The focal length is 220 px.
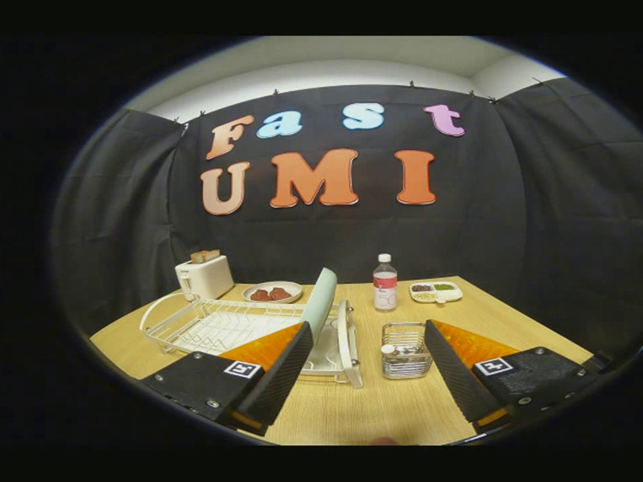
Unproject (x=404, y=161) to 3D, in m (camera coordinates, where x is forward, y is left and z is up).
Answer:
(0.746, -0.306, 0.358)

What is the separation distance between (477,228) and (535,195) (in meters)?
0.341

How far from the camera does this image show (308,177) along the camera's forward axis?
0.809m

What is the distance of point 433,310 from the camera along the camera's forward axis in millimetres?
508

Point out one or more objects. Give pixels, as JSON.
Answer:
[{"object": "white wire dish rack", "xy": [208, 325]}]

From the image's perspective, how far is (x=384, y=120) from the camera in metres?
0.736

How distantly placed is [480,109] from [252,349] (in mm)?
1205

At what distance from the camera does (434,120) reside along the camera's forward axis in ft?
2.298

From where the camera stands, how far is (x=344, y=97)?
746mm

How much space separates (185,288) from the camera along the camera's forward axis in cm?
64.5

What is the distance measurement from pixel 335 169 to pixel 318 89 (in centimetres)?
47.8

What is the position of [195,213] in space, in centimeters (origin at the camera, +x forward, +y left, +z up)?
(91.3, 60.2, 15.0)

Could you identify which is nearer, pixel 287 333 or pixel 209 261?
pixel 287 333

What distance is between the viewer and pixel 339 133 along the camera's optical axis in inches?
30.34

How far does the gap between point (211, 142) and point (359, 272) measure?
0.972 metres

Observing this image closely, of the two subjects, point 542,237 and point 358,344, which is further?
point 542,237

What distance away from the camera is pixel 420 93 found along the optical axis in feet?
2.256
